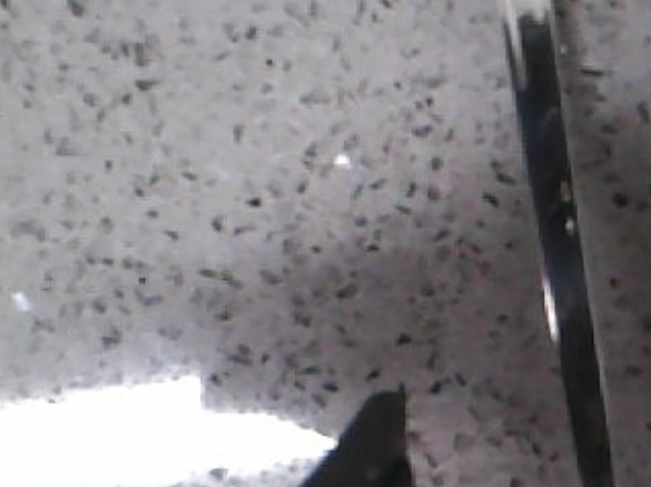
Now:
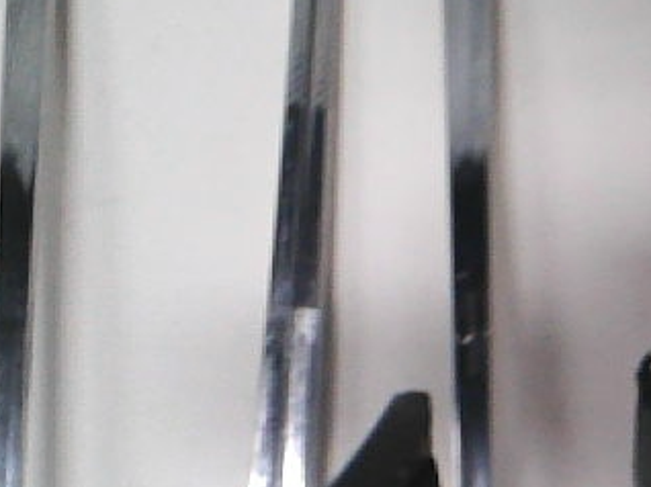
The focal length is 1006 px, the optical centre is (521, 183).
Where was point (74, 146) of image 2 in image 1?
out of view
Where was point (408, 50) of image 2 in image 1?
out of view
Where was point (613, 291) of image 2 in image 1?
out of view
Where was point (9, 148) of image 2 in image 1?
out of view
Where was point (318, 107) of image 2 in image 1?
out of view
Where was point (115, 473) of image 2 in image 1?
out of view
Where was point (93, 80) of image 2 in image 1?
out of view
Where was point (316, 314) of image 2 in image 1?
out of view
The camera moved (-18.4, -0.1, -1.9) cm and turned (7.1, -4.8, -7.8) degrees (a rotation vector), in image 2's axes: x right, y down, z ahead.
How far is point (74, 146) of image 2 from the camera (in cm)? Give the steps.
Match in image 1: out of view, so can't triangulate
Depth ≈ 18.6 cm
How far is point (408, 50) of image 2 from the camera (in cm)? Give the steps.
Match in image 1: out of view, so can't triangulate
Depth ≈ 18.2 cm
